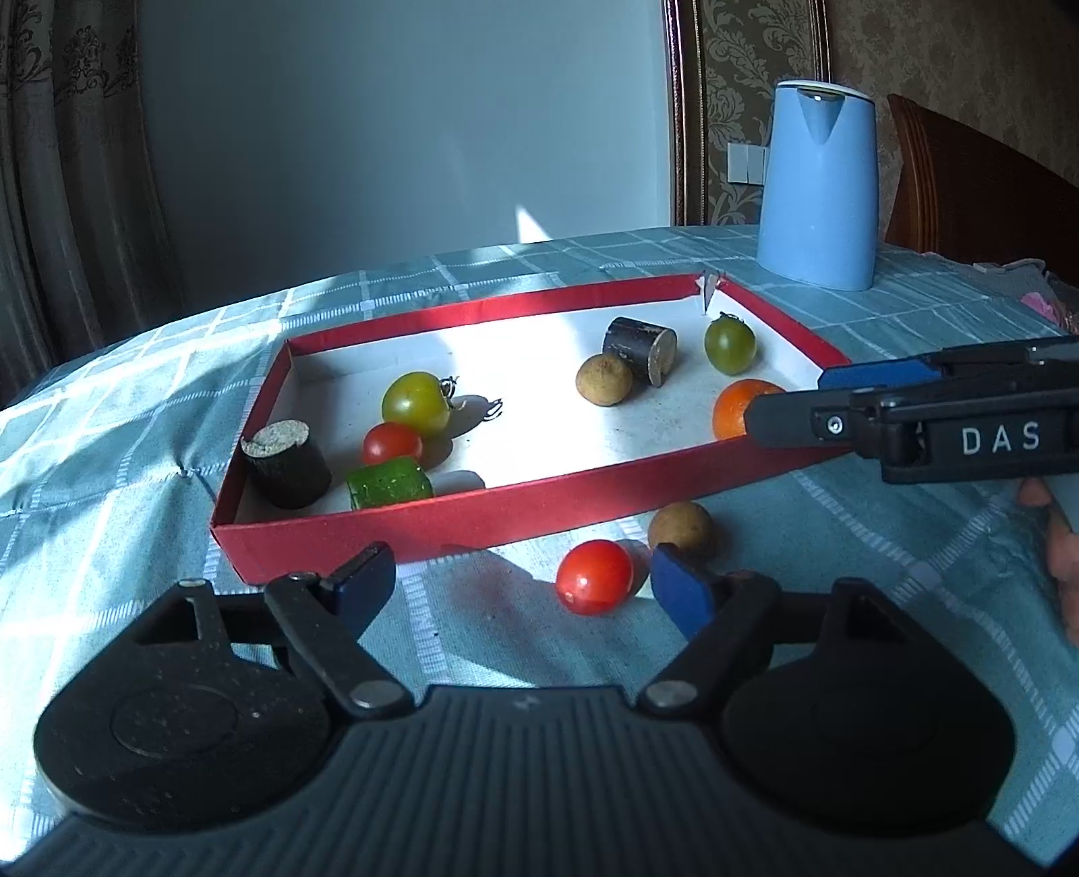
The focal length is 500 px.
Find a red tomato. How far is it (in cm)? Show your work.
Location: (392, 444)
Edge pixels: (362, 445), (422, 440)
Apparent size = √((422 - 362)² + (445 - 440)²) = 60 px
Actual size ≈ 2.7 cm
Distance from the camera = focal length × actual size / apparent size = 500 × 2.7 / 60 = 22.5 cm
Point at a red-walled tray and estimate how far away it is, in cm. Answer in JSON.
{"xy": [432, 517], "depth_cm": 17.3}
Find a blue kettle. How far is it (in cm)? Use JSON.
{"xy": [818, 184], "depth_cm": 41.7}
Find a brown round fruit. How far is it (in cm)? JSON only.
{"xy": [682, 528], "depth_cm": 16.8}
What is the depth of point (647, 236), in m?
0.634
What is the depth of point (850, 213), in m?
0.418
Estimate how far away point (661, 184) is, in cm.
97.5
